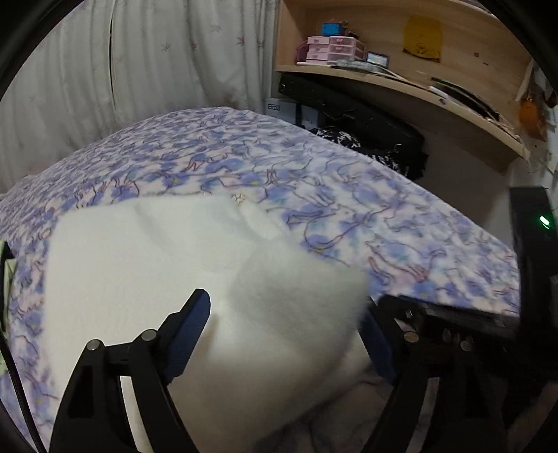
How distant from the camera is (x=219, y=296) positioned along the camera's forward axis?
15.5 centimetres

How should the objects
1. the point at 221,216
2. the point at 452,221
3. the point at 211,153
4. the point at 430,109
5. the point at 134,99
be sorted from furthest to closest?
1. the point at 134,99
2. the point at 430,109
3. the point at 211,153
4. the point at 452,221
5. the point at 221,216

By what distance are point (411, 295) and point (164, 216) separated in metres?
0.314

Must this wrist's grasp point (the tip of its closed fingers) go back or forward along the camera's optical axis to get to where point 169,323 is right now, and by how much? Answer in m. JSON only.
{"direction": "back", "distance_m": 0.050}

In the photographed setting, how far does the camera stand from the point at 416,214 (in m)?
0.361

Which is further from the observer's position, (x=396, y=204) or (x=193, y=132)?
(x=193, y=132)

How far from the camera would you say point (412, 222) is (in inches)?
13.46

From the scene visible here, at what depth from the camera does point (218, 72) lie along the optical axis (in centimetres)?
82.9

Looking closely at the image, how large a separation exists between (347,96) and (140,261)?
3.147 ft

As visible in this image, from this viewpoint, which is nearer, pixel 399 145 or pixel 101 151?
pixel 101 151

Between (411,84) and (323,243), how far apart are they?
769 millimetres

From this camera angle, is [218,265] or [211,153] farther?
[211,153]

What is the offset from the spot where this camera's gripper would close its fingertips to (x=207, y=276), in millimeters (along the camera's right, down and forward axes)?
(-58, -2, 39)

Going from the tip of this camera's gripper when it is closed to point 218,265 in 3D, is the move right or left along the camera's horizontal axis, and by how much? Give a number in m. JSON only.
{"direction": "left", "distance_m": 0.051}

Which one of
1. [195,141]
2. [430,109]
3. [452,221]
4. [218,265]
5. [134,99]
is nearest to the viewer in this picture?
[218,265]

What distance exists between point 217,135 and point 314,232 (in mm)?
449

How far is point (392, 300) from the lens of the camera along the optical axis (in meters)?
0.154

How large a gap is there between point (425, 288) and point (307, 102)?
0.963 meters

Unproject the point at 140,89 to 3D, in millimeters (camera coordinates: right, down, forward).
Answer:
(-688, -740, 721)

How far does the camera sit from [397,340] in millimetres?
69

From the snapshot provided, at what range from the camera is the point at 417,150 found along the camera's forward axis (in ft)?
2.338

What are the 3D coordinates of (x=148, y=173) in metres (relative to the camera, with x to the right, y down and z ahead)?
(-0.288, -0.140, 0.401)

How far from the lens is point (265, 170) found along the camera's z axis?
43.5cm

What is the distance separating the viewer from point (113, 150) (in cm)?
51.9

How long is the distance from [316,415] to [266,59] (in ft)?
4.570

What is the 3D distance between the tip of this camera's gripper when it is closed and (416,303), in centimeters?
10.4

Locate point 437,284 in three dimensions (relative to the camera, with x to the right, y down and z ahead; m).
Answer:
(0.221, 0.067, 0.232)
